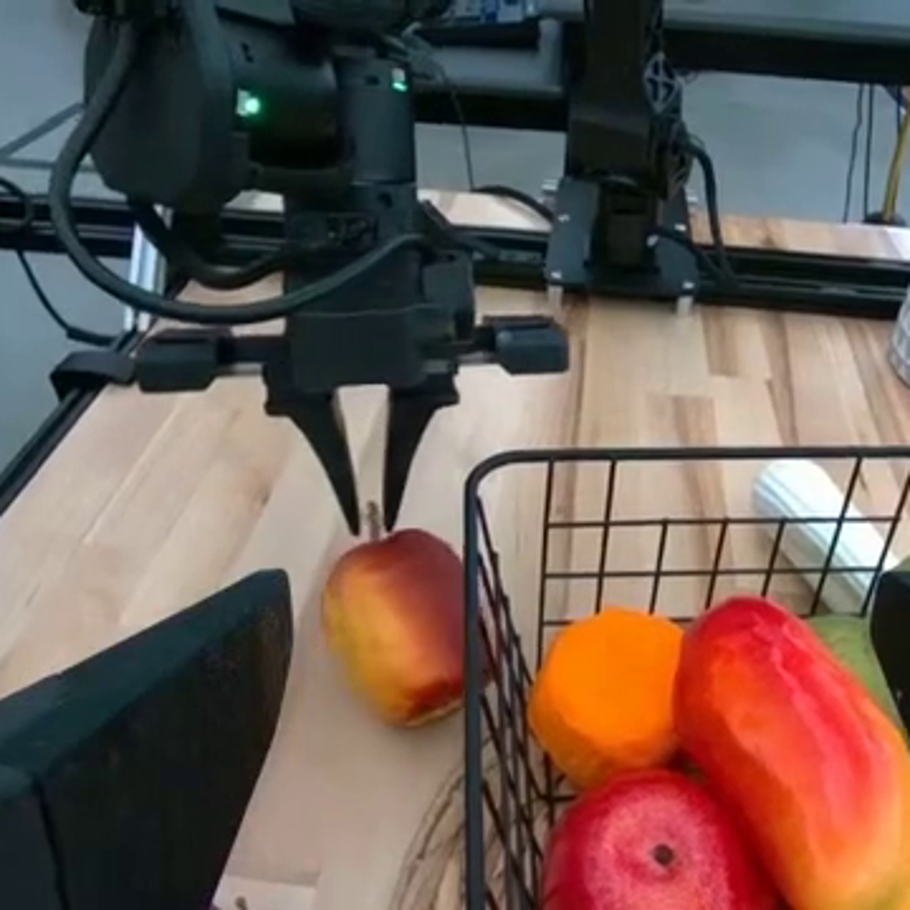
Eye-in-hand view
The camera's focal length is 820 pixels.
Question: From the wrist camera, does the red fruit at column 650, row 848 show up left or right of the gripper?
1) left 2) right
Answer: 2

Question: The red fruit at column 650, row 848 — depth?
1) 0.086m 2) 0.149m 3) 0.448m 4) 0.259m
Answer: 4

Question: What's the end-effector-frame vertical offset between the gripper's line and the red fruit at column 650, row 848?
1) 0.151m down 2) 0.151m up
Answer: 1

